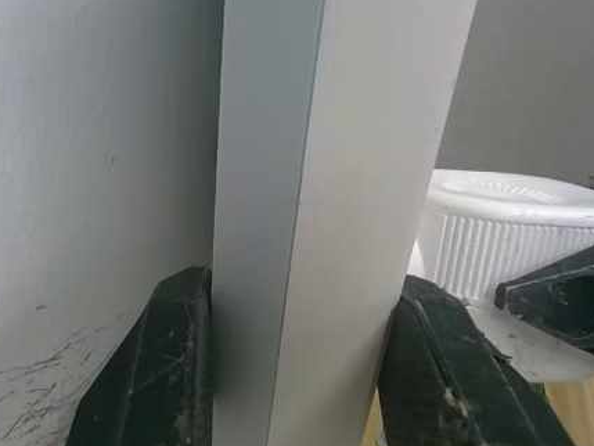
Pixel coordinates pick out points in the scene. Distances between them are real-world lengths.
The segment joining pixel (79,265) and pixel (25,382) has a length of 2.3 cm.
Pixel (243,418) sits 8.7 cm from the camera.
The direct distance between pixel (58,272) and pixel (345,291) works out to 5.3 cm.
